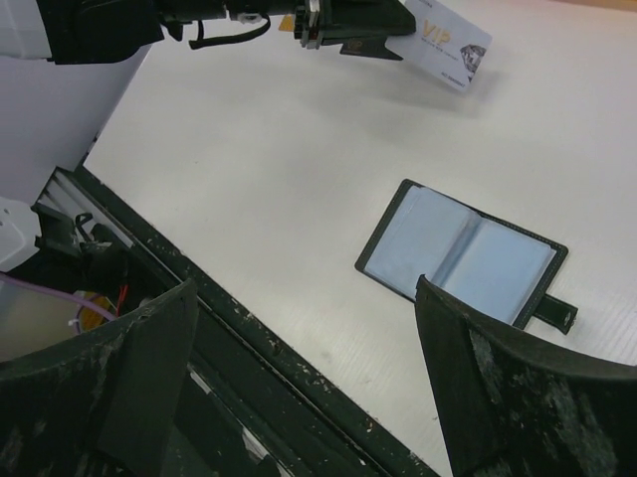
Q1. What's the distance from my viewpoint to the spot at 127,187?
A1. Depth: 59.5 centimetres.

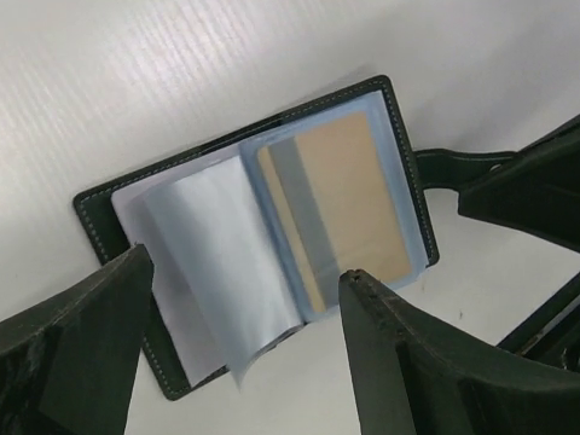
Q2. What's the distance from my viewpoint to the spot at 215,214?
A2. Depth: 21.3 centimetres.

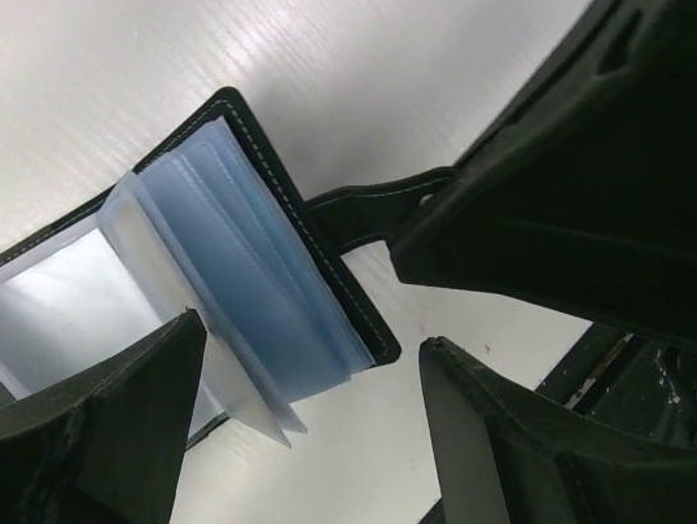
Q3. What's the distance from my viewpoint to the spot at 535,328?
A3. Depth: 25.1 centimetres.

